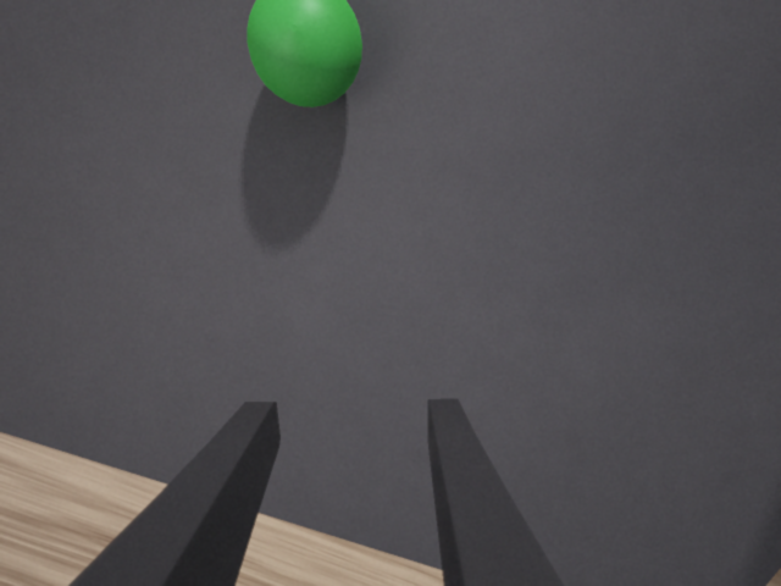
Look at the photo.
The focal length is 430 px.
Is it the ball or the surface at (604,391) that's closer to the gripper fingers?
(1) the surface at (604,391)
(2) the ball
(2) the ball

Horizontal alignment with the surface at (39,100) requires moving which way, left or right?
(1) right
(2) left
(2) left

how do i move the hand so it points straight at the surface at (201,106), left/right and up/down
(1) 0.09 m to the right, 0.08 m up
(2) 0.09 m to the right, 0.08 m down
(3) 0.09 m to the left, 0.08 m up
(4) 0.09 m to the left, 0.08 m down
(3) 0.09 m to the left, 0.08 m up

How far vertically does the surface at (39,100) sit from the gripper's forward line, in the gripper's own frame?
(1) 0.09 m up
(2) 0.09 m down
(1) 0.09 m up

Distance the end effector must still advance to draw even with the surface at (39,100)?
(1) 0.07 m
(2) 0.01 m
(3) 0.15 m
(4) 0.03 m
(3) 0.15 m

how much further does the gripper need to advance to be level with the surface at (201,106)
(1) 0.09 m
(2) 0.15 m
(2) 0.15 m

